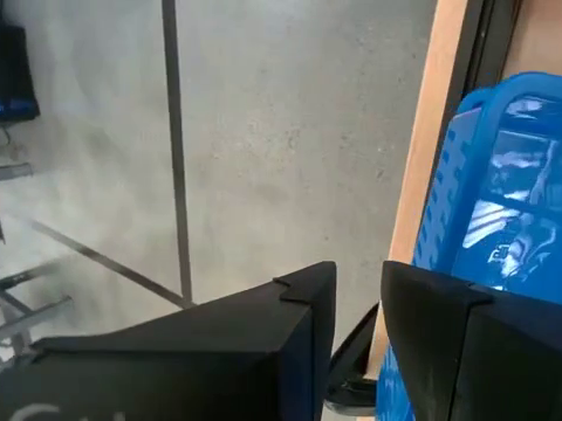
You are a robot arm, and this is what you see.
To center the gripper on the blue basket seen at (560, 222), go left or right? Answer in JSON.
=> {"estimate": "right"}
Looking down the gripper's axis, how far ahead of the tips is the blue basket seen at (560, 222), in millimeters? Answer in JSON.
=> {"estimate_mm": 83}
